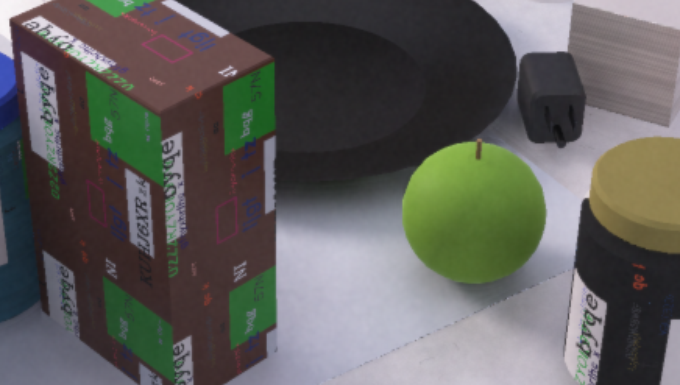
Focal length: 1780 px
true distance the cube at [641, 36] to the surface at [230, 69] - 0.306 meters
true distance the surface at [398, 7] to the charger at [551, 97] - 0.142 meters
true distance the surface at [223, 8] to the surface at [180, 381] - 0.323 meters
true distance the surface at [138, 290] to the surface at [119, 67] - 0.101 meters
